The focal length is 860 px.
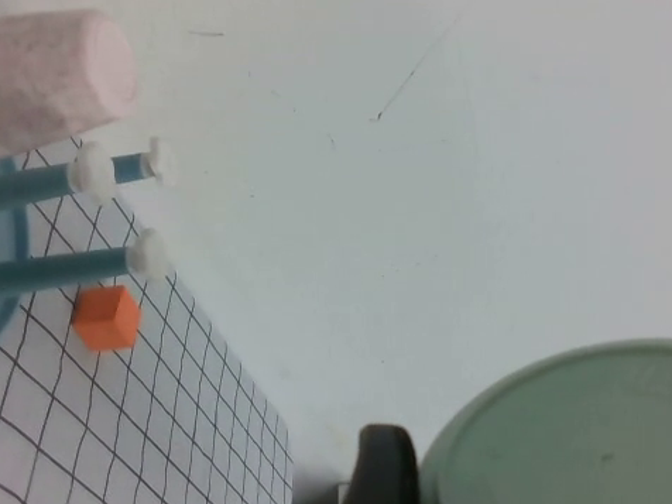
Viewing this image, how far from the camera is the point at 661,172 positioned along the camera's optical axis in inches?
28.29

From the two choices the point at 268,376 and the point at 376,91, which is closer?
the point at 376,91

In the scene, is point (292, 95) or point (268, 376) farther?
point (268, 376)

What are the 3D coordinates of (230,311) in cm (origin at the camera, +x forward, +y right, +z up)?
(88.0, -10.8, -6.1)

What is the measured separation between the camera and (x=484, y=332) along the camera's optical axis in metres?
0.877

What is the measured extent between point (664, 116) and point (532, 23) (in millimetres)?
141

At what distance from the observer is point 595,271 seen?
0.803m

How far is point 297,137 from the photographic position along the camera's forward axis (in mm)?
711

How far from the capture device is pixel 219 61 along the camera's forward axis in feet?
2.178

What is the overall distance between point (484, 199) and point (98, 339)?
0.341 m

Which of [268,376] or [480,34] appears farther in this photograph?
[268,376]

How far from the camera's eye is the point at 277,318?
0.883 metres

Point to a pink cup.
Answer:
[30, 78]

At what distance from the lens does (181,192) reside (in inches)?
30.03

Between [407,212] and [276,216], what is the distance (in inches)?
4.67

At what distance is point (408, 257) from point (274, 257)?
127 mm

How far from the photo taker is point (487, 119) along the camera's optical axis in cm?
68.5

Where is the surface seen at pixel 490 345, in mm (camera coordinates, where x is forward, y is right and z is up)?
(890, 161, -97)
